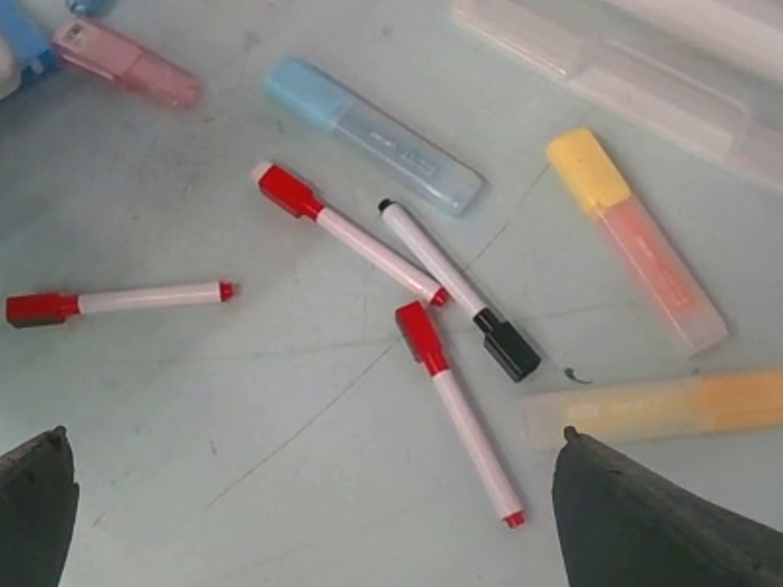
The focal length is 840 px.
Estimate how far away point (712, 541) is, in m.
0.095
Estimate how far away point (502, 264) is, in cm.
38.3
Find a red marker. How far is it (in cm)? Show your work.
Position in the image: (43, 307)
Edges: (6, 312), (236, 293)
Apparent size = sqrt((236 - 6)**2 + (312 - 293)**2) = 231 px
Actual size ~ 10.6 cm
Depth = focal length * actual size / apparent size = 840 * 10.6 / 231 = 38.5 cm
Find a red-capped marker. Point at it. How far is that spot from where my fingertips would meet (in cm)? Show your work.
Where the fingertips would meet: at (311, 450), depth ~ 14.9 cm
Red-capped marker: at (413, 316), depth ~ 36.6 cm
Ahead = object depth - fingertip depth = 36.6 - 14.9 = 21.7 cm
Right of the fingertips ~ 4.2 cm
Down from the fingertips ~ -3.4 cm
Straight-line distance = sqrt(ahead**2 + right**2 + down**2) = sqrt(21.7**2 + 4.2**2 + (-3.4)**2) = 22.4 cm
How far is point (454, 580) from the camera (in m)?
0.341
